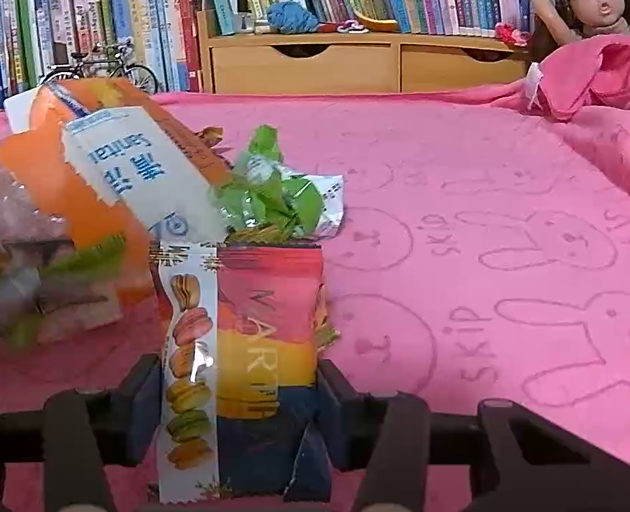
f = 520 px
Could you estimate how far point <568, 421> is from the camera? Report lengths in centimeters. 17.9 cm
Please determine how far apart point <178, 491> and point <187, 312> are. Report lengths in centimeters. 4.5 cm
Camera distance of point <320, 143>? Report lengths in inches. 18.7 in
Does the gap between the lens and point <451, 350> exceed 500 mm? No
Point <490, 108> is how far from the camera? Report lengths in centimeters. 59.9 cm
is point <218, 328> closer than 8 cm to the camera No
